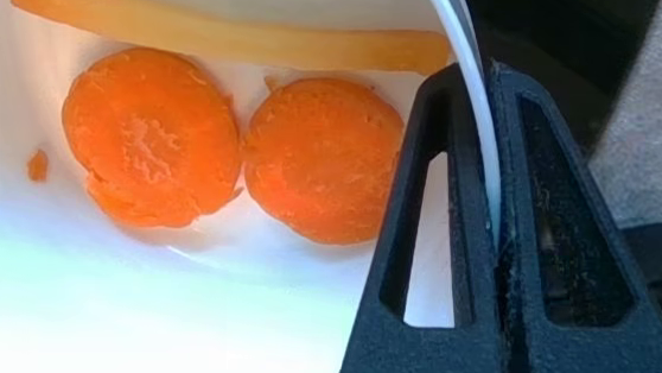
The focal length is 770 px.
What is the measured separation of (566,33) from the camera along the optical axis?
273 millimetres

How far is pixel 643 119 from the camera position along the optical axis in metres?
0.753

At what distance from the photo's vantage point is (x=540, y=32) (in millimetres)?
274

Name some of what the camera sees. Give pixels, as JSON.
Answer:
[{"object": "thin yellow-orange strip", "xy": [229, 32]}]

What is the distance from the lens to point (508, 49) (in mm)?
275
